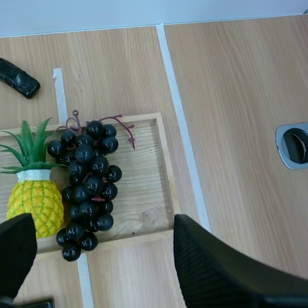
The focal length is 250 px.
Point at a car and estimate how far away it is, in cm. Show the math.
Position in the image: (14, 77)
Opposite edges: (9, 85), (20, 68)
Size in pixels = √((20 − 9)² + (85 − 68)²) = 20 px
Physical size ≈ 2.7 cm
Depth = focal length × physical size ÷ size in pixels = 250 × 2.7 ÷ 20 = 33.8 cm
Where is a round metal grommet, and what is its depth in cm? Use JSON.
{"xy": [301, 144], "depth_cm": 37.4}
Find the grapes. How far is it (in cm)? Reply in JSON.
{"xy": [85, 186], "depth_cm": 26.8}
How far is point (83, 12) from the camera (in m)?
0.344
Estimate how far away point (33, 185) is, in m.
0.262
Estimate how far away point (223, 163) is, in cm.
35.5
